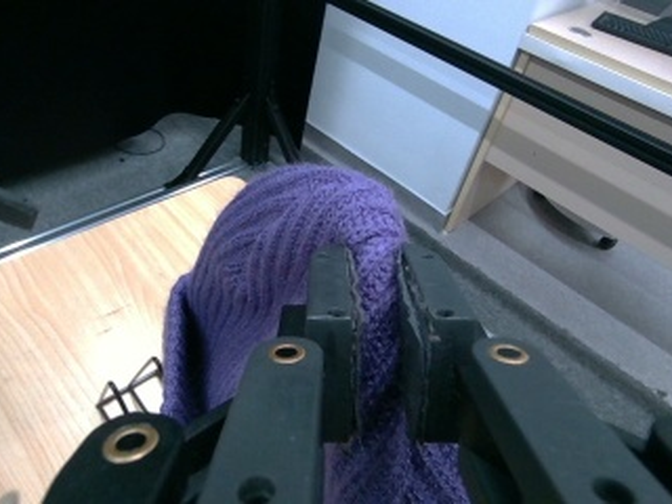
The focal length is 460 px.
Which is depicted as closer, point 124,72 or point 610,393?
point 610,393

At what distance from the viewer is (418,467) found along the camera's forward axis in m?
0.091

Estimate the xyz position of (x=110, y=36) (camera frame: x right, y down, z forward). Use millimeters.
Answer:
(-715, -682, 1429)

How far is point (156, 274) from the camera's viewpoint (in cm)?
58.5

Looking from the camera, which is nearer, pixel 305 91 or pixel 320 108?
pixel 305 91

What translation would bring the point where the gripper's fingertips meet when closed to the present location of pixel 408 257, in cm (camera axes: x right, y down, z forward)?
(0.8, -0.5, -1.3)

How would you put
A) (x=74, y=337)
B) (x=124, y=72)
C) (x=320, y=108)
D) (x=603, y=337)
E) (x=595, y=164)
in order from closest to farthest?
(x=74, y=337) → (x=595, y=164) → (x=603, y=337) → (x=124, y=72) → (x=320, y=108)

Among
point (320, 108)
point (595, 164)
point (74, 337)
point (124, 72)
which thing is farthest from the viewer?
point (320, 108)

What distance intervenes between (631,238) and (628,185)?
0.153 m

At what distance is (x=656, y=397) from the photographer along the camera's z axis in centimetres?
129.2

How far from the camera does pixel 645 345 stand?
4.685 feet

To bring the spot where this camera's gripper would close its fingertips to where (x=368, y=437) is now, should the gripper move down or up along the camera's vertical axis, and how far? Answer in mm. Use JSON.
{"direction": "down", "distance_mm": 30}

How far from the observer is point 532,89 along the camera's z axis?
95.3cm

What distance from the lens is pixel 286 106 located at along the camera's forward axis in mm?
1616

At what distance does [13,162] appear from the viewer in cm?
144.6

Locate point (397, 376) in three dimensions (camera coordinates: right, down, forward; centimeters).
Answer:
(1.2, 2.5, 9.2)

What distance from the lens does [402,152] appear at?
1659 mm

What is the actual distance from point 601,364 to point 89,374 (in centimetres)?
137.8

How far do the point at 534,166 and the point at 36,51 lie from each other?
4.893ft

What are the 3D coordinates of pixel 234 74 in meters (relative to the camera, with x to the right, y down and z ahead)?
(-0.417, -0.727, 1.861)

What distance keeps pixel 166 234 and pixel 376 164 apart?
1.244 meters

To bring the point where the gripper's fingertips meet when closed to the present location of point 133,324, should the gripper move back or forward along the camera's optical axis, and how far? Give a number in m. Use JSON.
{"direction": "forward", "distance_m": 0.416}

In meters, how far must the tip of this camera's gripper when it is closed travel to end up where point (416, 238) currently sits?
1.539

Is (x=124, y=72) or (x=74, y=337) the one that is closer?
(x=74, y=337)

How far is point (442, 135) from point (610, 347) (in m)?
0.846

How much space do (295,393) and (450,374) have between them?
0.098 ft

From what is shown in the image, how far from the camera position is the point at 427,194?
1.663 m
